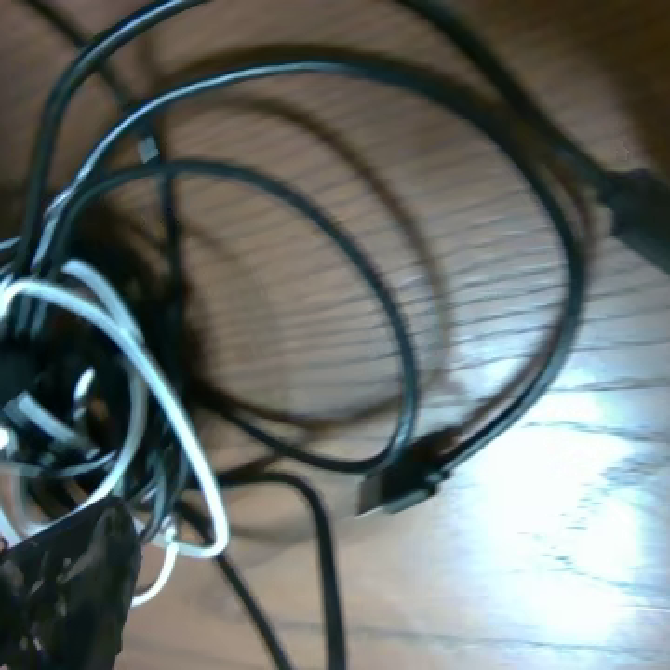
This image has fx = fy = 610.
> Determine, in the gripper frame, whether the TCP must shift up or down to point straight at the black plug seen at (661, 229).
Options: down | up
up
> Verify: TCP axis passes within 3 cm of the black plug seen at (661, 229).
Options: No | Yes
No
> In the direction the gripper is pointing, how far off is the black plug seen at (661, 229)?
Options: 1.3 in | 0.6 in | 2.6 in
2.6 in
